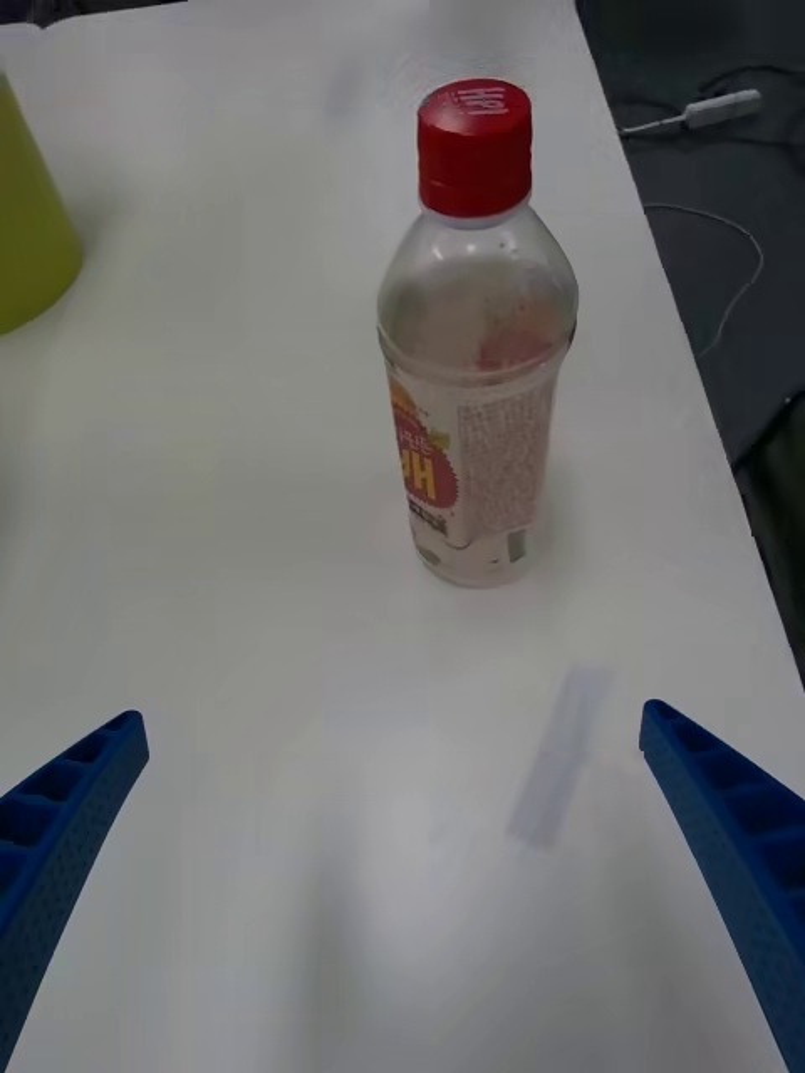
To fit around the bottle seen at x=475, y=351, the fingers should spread 64 millimeters.
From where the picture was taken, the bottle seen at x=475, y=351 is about 204 millimeters away.
